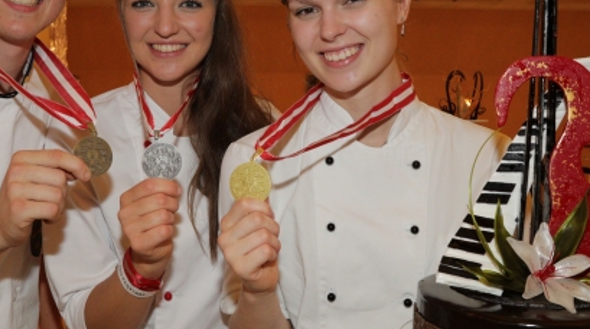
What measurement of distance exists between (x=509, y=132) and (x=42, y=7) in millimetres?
16614

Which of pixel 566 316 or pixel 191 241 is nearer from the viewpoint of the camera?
pixel 566 316

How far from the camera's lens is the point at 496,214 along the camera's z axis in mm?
1478

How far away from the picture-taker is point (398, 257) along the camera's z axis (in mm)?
1823

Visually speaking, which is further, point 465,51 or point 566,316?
point 465,51

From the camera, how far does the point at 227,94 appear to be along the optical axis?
2.35 metres

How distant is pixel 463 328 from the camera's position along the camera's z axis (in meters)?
1.34

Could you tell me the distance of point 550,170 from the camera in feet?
5.01

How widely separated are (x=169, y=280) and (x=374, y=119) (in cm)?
79

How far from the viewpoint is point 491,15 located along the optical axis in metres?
16.3

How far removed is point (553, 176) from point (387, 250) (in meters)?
0.47

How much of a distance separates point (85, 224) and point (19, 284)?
24cm

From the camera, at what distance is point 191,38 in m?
2.16

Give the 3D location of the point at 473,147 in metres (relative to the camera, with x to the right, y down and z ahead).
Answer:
(0.46, -0.04, 1.94)

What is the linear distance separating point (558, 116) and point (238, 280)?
91 cm

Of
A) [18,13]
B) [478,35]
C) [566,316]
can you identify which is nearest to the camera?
[566,316]

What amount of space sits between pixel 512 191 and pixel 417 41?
15.4m

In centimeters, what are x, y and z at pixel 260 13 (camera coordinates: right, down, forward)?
(-77, -337, 1634)

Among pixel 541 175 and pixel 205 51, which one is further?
pixel 205 51

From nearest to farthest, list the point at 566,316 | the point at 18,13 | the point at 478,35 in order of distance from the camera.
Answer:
the point at 566,316
the point at 18,13
the point at 478,35

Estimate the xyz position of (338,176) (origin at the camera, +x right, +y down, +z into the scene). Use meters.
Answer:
(0.11, 0.03, 1.92)

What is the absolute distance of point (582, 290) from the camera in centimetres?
135

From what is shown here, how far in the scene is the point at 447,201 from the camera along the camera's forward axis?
1886 mm
